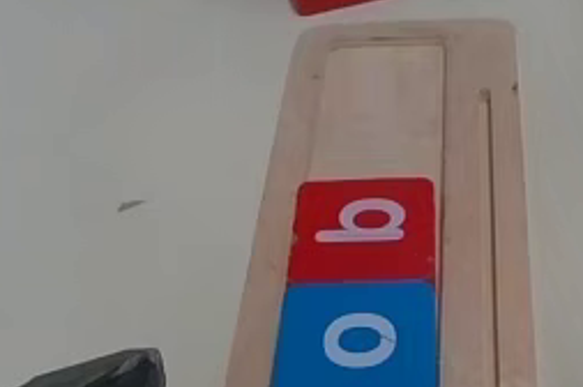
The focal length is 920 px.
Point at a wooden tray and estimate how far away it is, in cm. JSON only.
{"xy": [385, 97], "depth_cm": 23.0}
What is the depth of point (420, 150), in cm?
21.6
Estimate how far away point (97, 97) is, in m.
0.24
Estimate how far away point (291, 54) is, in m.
0.24
